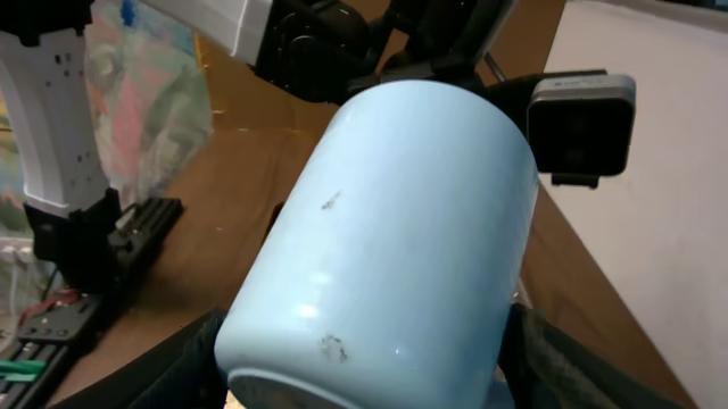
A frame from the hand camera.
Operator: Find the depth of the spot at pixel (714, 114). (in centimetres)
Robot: Roughly 44.5cm
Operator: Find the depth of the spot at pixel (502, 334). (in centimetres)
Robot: Roughly 8.7cm
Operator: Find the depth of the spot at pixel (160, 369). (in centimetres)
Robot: Roughly 6.9cm
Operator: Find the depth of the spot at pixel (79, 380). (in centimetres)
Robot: Roughly 42.5cm
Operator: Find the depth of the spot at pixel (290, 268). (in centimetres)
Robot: Roughly 7.7cm
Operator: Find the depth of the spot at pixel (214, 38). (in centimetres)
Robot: Roughly 23.5cm
